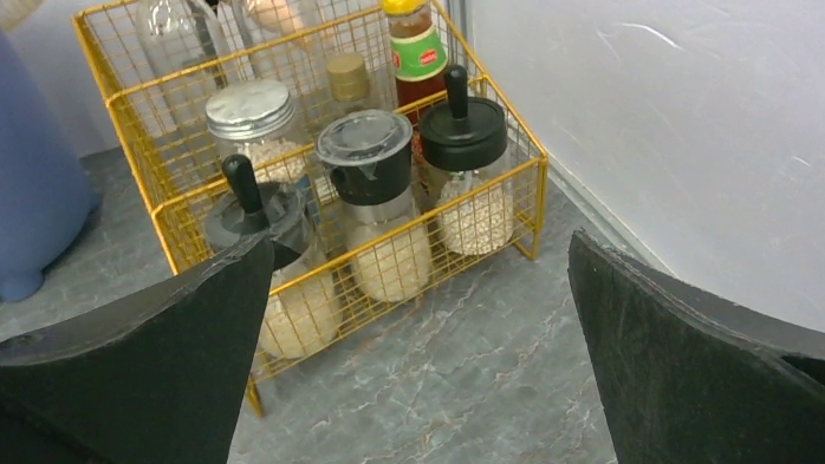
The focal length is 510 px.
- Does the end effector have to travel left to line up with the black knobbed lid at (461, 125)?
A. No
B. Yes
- A
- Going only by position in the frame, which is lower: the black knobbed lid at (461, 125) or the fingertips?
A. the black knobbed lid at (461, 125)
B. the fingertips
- B
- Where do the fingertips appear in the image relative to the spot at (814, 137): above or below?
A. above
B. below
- B
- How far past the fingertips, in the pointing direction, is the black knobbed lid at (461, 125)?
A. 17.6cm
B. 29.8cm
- A
